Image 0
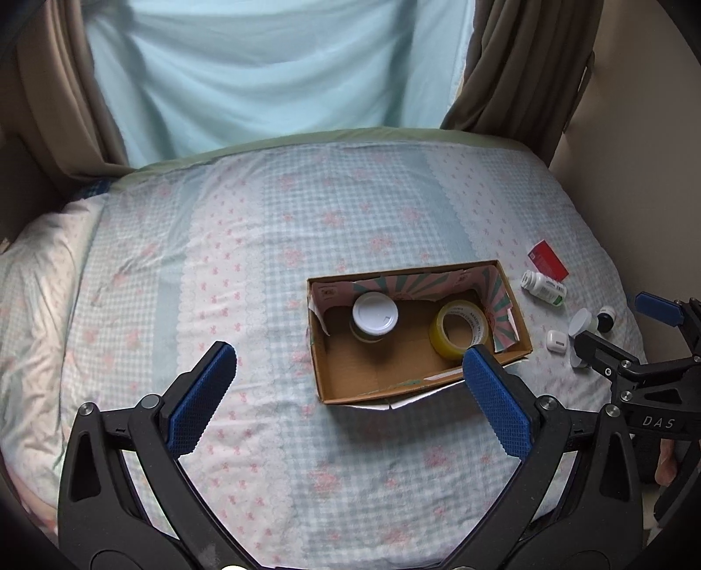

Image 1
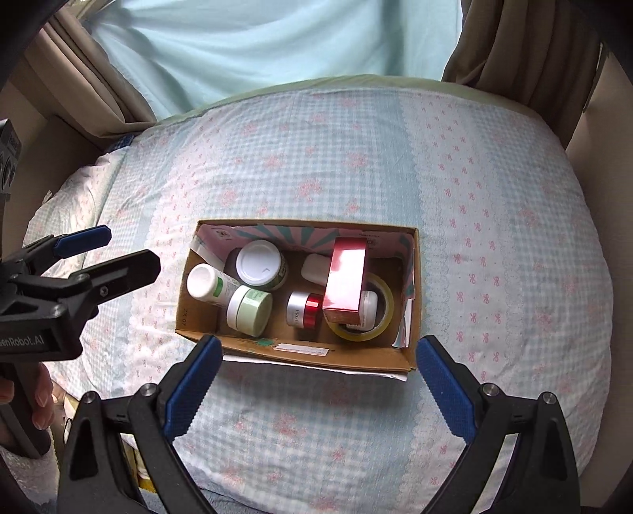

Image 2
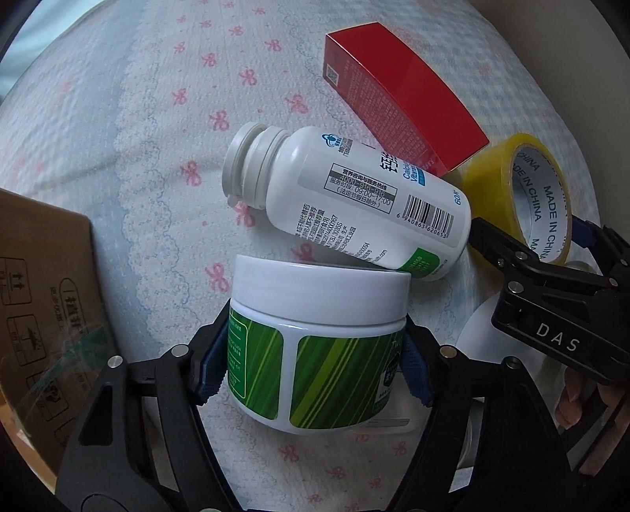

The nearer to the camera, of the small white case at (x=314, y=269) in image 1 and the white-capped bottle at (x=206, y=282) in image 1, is the white-capped bottle.
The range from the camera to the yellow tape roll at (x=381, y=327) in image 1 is 29.6cm.
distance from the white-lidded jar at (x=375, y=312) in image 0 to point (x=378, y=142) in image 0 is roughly 49.9cm
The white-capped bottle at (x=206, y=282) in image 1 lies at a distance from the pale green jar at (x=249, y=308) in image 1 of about 6.6cm.
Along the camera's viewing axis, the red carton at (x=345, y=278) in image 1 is 27.1cm out.
